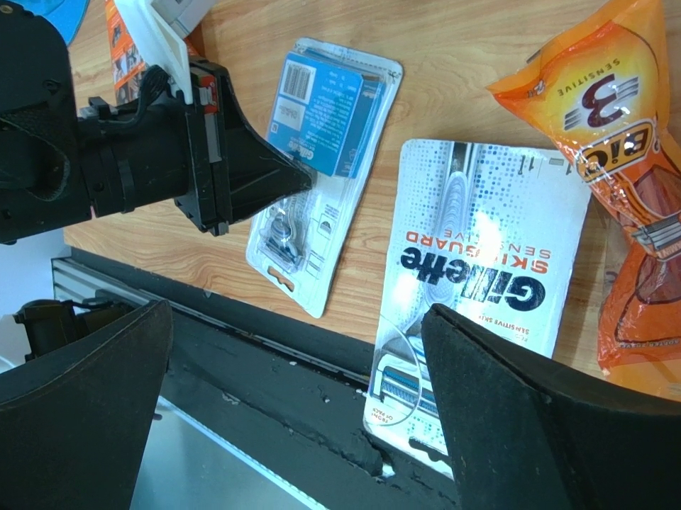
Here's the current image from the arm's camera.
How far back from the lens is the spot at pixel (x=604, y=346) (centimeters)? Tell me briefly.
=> The depth of the spot at pixel (x=604, y=346) is 21.6 centimeters.
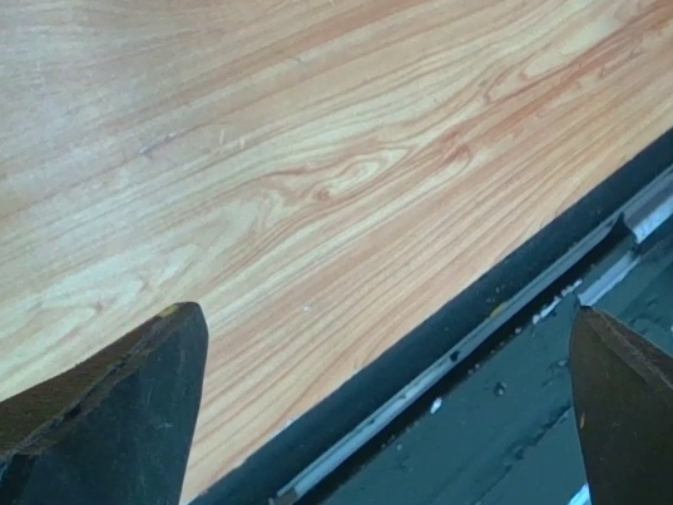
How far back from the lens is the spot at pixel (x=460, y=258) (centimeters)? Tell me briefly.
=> The depth of the spot at pixel (x=460, y=258) is 34.7 centimeters.
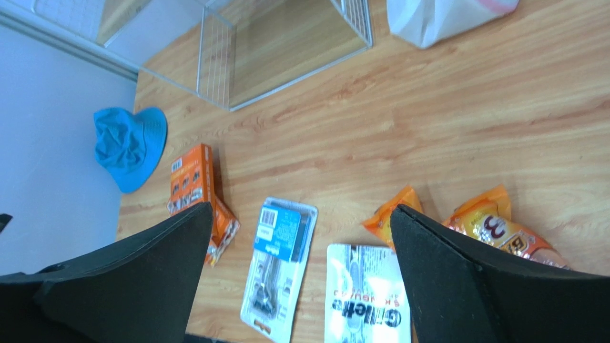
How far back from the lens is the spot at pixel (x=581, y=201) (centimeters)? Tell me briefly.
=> The depth of the spot at pixel (x=581, y=201) is 27.3 centimeters.
